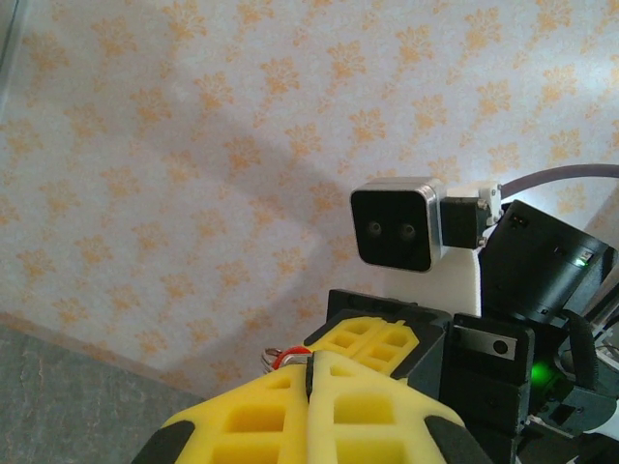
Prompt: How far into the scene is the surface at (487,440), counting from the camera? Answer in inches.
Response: 6.5 inches

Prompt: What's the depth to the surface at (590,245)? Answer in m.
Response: 0.213 meters

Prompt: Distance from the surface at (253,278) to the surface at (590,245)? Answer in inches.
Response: 19.5 inches

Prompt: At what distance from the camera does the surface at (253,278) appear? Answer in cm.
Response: 63.6 centimeters

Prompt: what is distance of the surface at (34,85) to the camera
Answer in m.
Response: 0.519 meters

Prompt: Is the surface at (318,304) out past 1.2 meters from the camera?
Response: no

